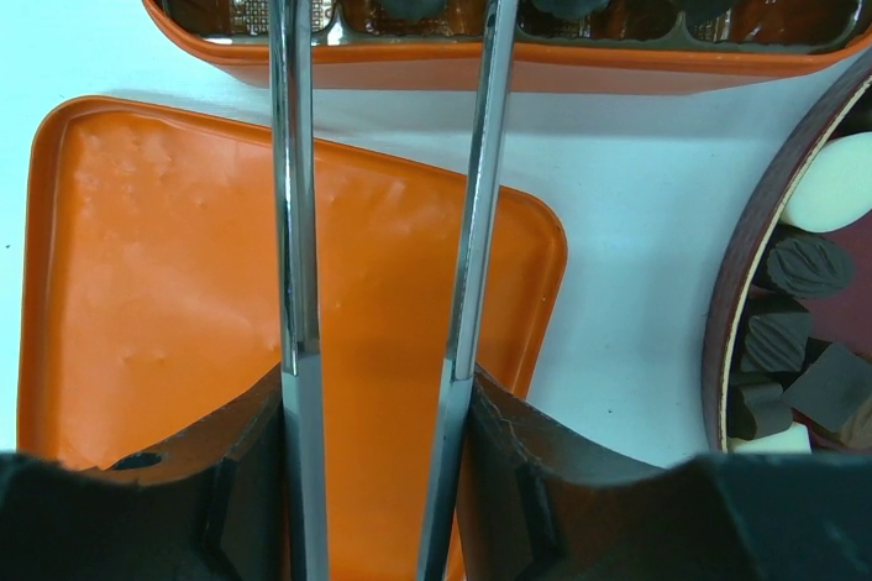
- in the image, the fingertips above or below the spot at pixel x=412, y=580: above
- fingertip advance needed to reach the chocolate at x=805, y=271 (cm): 4.0
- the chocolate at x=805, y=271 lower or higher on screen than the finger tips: higher
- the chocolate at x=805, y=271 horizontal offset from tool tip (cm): right 14.7
